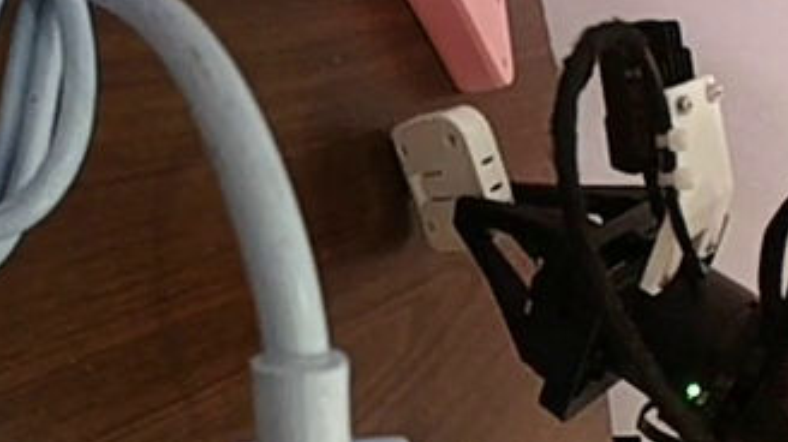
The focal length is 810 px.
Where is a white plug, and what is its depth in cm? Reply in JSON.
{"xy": [448, 147], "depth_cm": 35.9}
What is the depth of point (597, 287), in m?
0.276
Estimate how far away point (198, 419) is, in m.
0.260
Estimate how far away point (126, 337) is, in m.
0.240
